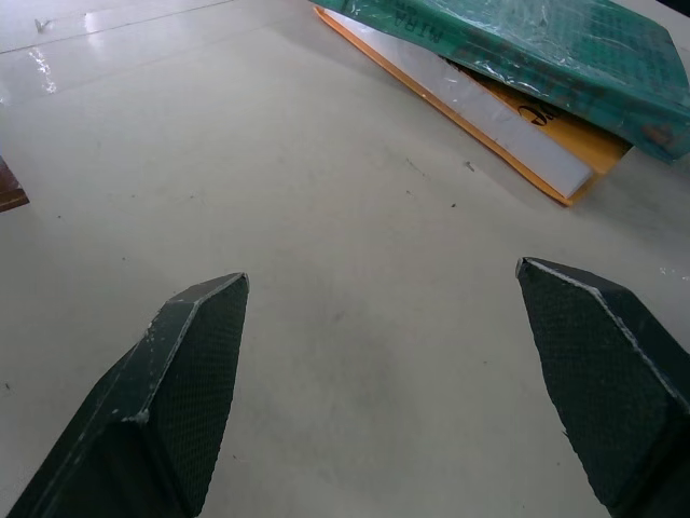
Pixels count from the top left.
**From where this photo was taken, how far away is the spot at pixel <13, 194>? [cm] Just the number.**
15.6

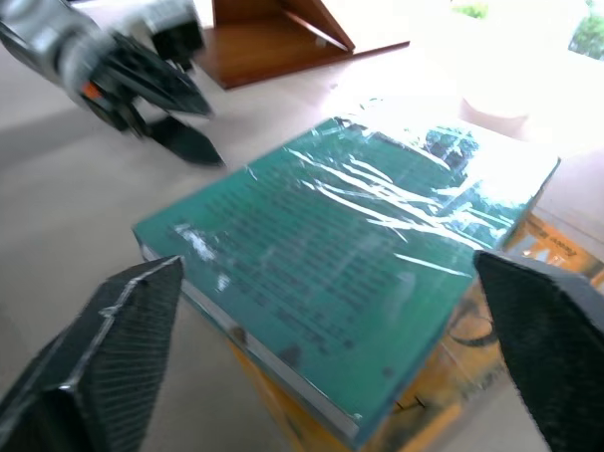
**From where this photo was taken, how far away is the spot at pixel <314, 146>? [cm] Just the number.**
26.6

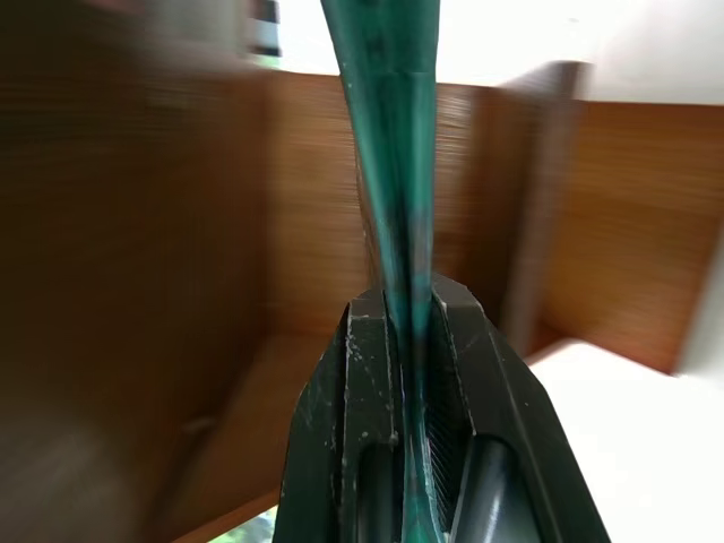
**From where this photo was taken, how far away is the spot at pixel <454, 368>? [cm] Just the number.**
6.4

